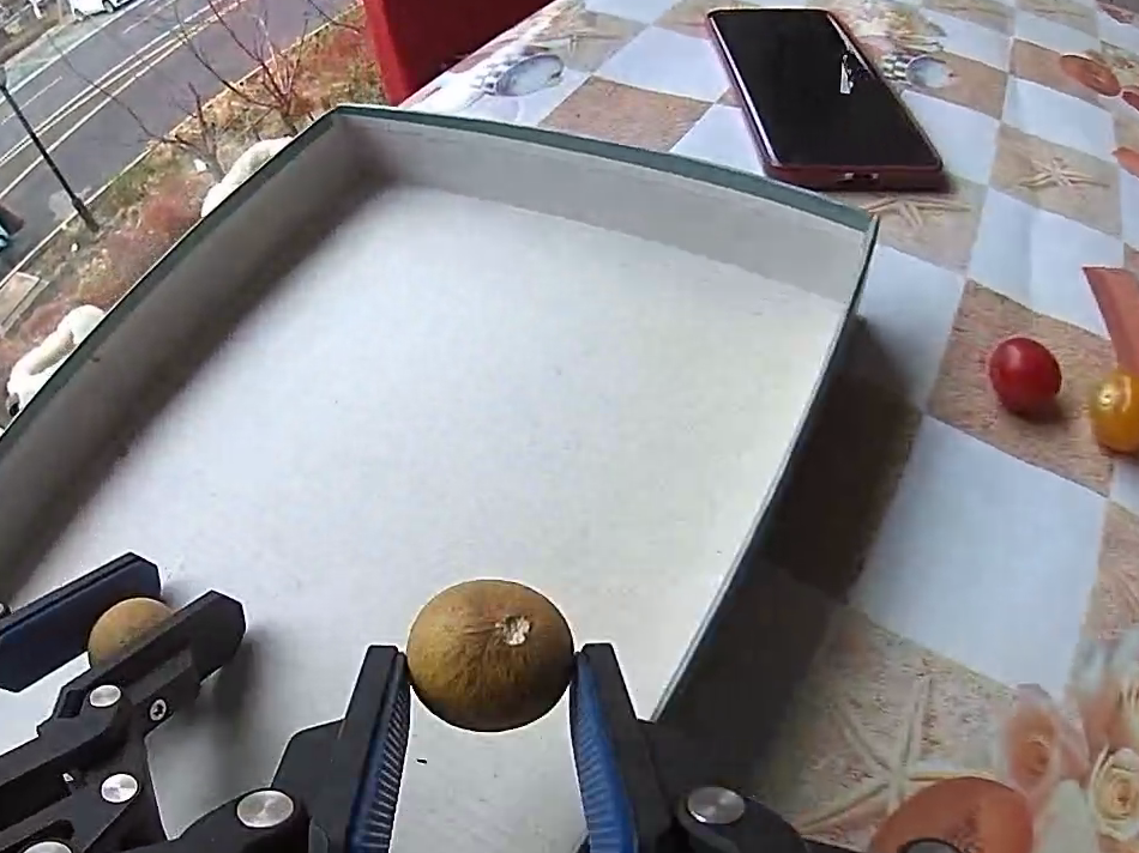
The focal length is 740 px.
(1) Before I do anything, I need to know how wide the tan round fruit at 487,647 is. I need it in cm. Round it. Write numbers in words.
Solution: three centimetres
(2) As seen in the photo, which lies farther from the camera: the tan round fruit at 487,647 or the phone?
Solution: the phone
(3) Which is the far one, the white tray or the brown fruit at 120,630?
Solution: the white tray
